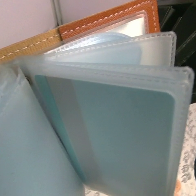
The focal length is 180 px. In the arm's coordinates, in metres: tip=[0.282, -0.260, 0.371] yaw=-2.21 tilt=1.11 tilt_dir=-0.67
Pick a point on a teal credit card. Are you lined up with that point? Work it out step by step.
Teal credit card: pixel (121, 123)
Spot straight below the gripper: (115, 161)
Error right in the picture ≈ 0.001 m
Error up in the picture ≈ 0.002 m
Picture right, in the arm's axes = (cos(yaw), sin(yaw)) = (cos(-2.21), sin(-2.21)) = (-0.597, -0.803)
Picture up, in the arm's axes = (-sin(yaw), cos(yaw)) = (0.803, -0.597)
Move = error right × picture right + error up × picture up = 0.001 × (-0.597, -0.803) + 0.002 × (0.803, -0.597) = (0.001, -0.002) m
New position = tip + move = (0.282, -0.260) + (0.001, -0.002) = (0.283, -0.262) m
Distance to move = √(0.001² + (-0.002)²) = 0.002 m
Lined up (within 0.02 m)? 0.002 < 0.02, so yes
